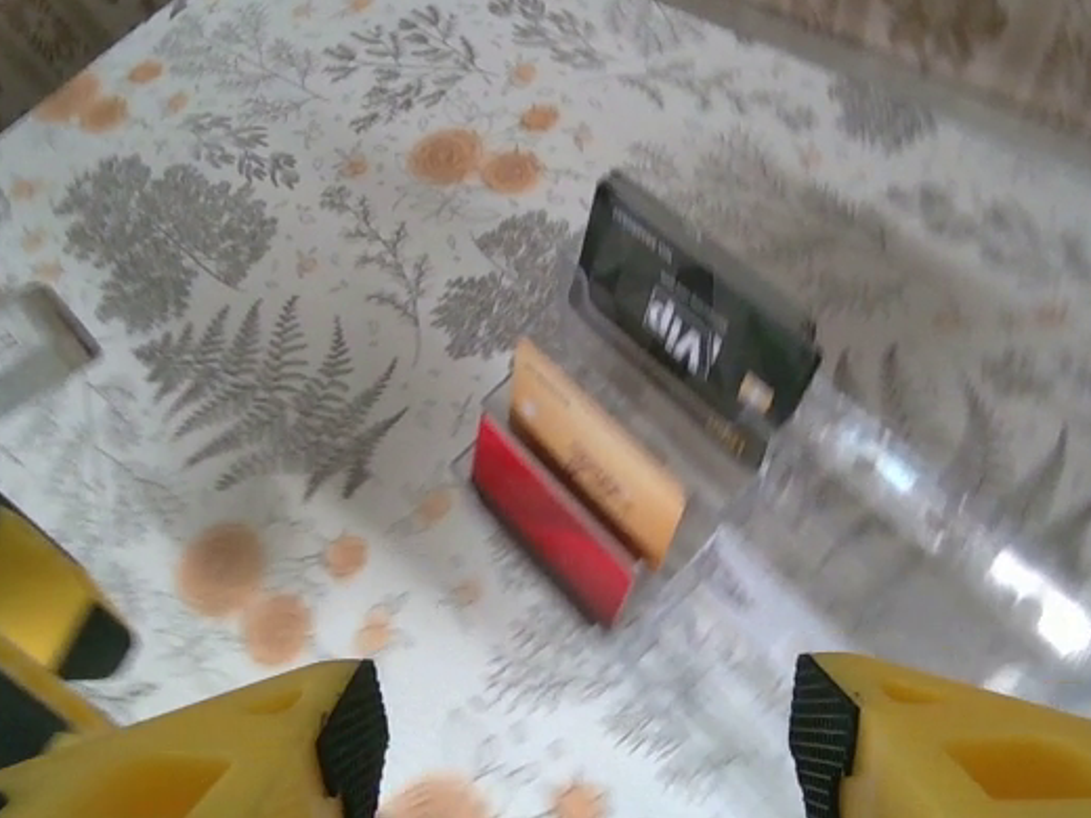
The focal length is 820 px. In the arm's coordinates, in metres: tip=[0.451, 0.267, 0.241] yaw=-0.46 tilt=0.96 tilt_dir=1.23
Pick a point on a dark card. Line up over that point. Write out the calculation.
Dark card: at (699, 309)
Spot straight below the gripper: (693, 789)
Gap right in the picture ≈ 0.017 m
Gap up in the picture ≈ 0.127 m
Picture right, in the arm's axes = (cos(yaw), sin(yaw)) = (cos(-0.46), sin(-0.46)) = (0.896, -0.444)
Picture up, in the arm's axes = (-sin(yaw), cos(yaw)) = (0.444, 0.896)
Move = gap right * picture right + gap up * picture up = 0.017 * (0.896, -0.444) + 0.127 * (0.444, 0.896) = (0.072, 0.106) m
New position = tip + move = (0.451, 0.267) + (0.072, 0.106) = (0.523, 0.373) m
Length of the move = sqrt(0.072^2 + 0.106^2) = 0.128 m
Already lined up (within 0.02 m)? 0.128 >= 0.02, so no
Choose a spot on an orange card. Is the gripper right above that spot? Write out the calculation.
Orange card: at (594, 451)
Spot straight below the gripper: (693, 789)
Gap right in the picture ≈ -0.023 m
Gap up in the picture ≈ 0.103 m
Picture right, in the arm's axes = (cos(yaw), sin(yaw)) = (cos(-0.46), sin(-0.46)) = (0.896, -0.444)
Picture up, in the arm's axes = (-sin(yaw), cos(yaw)) = (0.444, 0.896)
Move = gap right * picture right + gap up * picture up = -0.023 * (0.896, -0.444) + 0.103 * (0.444, 0.896) = (0.025, 0.102) m
New position = tip + move = (0.451, 0.267) + (0.025, 0.102) = (0.476, 0.369) m
Length of the move = sqrt(0.025^2 + 0.102^2) = 0.105 m
Lined up (within 0.02 m)? 0.105 >= 0.02, so no
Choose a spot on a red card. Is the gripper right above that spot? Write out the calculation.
Red card: at (554, 519)
Spot straight below the gripper: (693, 789)
Gap right in the picture ≈ -0.041 m
Gap up in the picture ≈ 0.088 m
Picture right, in the arm's axes = (cos(yaw), sin(yaw)) = (cos(-0.46), sin(-0.46)) = (0.896, -0.444)
Picture up, in the arm's axes = (-sin(yaw), cos(yaw)) = (0.444, 0.896)
Move = gap right * picture right + gap up * picture up = -0.041 * (0.896, -0.444) + 0.088 * (0.444, 0.896) = (0.002, 0.097) m
New position = tip + move = (0.451, 0.267) + (0.002, 0.097) = (0.453, 0.364) m
Length of the move = sqrt(0.002^2 + 0.097^2) = 0.097 m
Lined up (within 0.02 m)? 0.097 >= 0.02, so no
